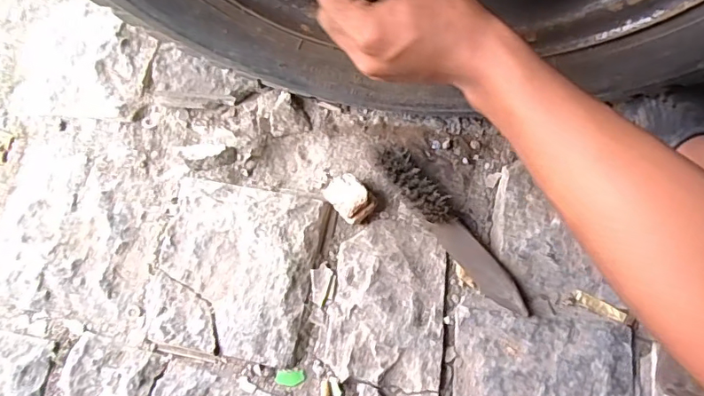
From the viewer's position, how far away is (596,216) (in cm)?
28.7

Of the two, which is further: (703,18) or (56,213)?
(56,213)

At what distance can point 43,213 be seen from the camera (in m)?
0.57

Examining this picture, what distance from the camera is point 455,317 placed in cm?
53.5

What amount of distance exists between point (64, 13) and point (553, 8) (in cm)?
59.6

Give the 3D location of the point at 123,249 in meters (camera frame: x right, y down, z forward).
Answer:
(-0.250, 0.056, 0.559)

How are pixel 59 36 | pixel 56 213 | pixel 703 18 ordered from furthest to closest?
pixel 59 36 > pixel 56 213 > pixel 703 18

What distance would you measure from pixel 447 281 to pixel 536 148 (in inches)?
10.43

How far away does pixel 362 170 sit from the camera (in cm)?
58.6

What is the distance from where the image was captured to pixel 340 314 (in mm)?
529

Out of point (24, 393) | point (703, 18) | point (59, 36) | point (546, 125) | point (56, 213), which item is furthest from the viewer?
point (59, 36)

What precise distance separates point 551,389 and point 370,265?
0.22 m

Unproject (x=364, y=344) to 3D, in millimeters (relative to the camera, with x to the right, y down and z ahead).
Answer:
(13, 148, 520)

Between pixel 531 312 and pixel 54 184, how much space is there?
545mm

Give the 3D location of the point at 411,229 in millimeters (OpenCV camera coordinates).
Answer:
(66, 35, 567)

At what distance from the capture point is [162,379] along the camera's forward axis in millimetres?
515

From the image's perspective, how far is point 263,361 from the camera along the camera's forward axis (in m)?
0.52

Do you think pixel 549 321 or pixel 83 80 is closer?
pixel 549 321

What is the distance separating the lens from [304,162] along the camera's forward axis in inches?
24.16

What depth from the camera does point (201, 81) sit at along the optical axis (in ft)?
1.95

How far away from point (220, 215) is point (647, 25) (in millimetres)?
437

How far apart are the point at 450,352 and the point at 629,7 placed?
1.152ft

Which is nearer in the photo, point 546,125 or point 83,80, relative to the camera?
point 546,125
